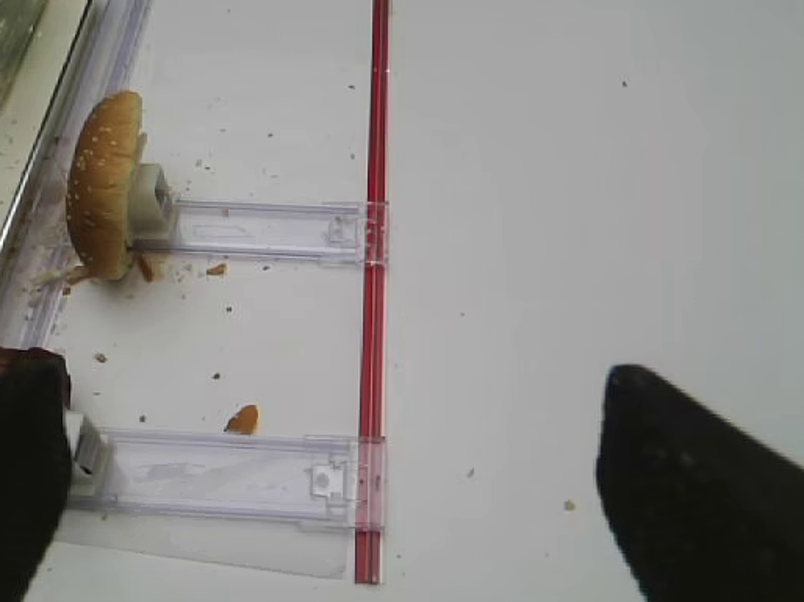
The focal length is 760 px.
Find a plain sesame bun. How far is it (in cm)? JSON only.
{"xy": [108, 144], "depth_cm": 34.3}
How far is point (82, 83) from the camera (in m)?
0.479
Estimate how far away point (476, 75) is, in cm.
48.6
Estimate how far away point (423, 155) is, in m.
0.446
